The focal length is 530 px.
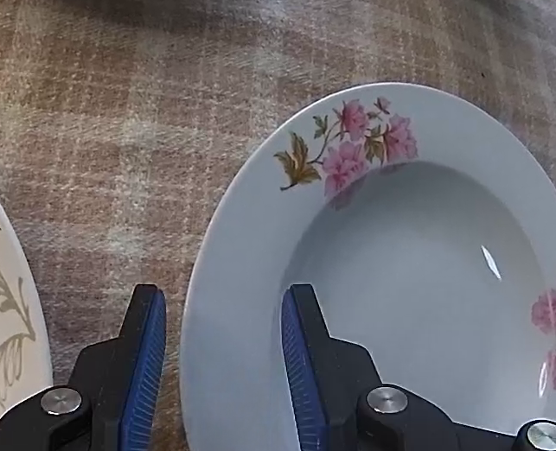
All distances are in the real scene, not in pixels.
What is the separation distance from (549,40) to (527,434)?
1.081ft

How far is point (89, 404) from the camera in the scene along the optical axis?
0.252ft

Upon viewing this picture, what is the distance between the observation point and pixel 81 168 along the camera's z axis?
0.17 m

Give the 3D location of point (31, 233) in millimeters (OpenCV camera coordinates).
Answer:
(-77, 4, 156)

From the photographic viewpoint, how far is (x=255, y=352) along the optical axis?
0.507 ft

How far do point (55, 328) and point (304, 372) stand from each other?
9.3cm

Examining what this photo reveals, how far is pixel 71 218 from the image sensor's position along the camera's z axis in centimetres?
16.2

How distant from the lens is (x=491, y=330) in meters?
0.22

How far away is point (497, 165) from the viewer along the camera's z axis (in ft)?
0.71

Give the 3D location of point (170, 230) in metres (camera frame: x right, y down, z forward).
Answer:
(-0.036, 0.002, 0.177)

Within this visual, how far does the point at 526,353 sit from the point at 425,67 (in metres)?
0.14

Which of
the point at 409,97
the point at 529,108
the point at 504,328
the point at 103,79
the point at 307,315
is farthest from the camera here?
the point at 529,108

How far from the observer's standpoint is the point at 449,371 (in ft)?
0.67

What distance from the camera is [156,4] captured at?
0.626 ft

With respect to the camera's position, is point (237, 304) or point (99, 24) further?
point (99, 24)

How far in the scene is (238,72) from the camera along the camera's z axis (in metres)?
0.20

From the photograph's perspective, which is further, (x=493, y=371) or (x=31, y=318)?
(x=493, y=371)

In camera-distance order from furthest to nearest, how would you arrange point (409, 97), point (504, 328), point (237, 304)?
point (504, 328), point (409, 97), point (237, 304)

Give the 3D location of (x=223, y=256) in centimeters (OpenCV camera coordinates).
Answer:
(-1.6, 0.9, 15.4)

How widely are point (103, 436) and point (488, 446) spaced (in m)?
0.06

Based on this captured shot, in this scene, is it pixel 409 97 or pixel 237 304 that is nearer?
pixel 237 304

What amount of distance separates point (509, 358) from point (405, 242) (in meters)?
0.08

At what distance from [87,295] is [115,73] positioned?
7.9 cm
